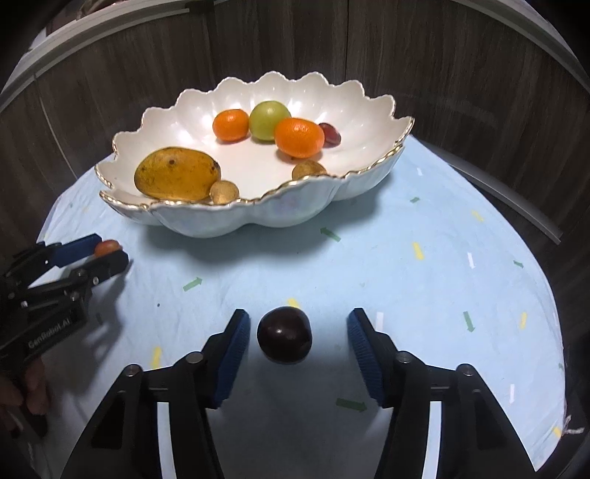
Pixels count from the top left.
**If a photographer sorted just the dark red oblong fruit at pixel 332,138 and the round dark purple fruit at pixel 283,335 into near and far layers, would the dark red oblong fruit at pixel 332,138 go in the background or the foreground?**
the background

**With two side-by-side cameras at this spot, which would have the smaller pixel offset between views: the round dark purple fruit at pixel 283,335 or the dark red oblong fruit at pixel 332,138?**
the dark red oblong fruit

